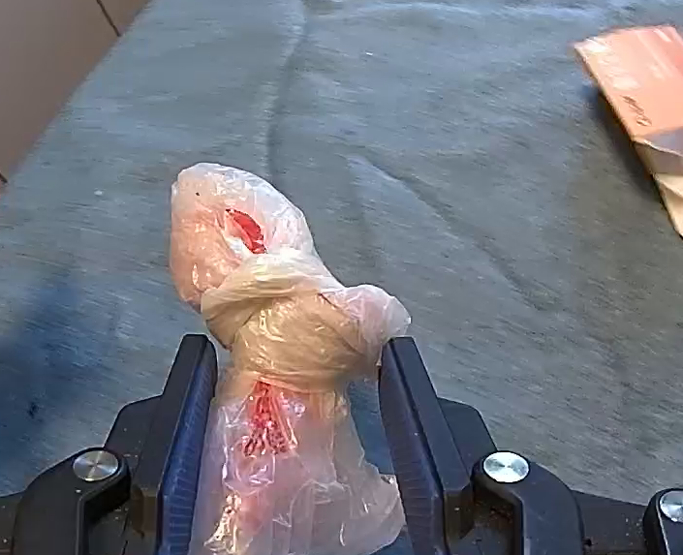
**the depth at the point located at (672,111) (millimeters)? A rough figure will do. Just the number.**
176

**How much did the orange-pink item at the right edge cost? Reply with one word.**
Unknown

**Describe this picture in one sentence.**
A black two-fingered gripper is positioned around a knotted, see-through plastic bag with red markings, on a grey-blue cloth surface with an orange-pink item off to the right.

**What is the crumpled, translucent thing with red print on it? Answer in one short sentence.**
It is a knotted plastic bag.

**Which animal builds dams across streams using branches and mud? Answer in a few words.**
The beaver

